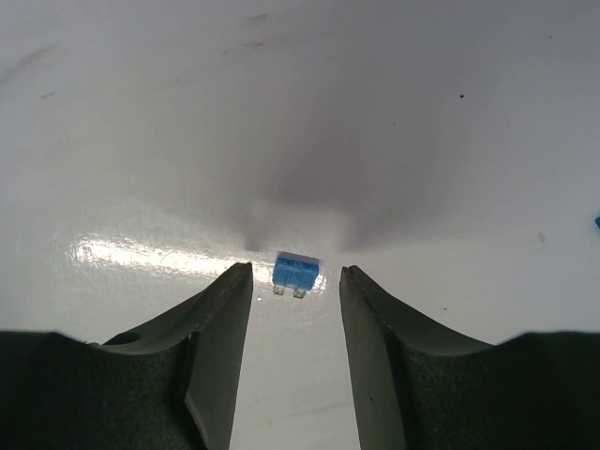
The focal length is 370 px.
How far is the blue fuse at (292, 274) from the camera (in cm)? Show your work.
True span ≈ 1.9 cm
Endpoints: (273, 271), (315, 279)
Apparent span = √((315 − 273)² + (279 − 271)²) = 43 px
Depth = focal length × true span ÷ apparent span = 370 × 1.9 ÷ 43 = 16.3 cm
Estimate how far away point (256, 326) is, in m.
0.181
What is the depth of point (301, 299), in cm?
17.4
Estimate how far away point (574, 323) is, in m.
0.185
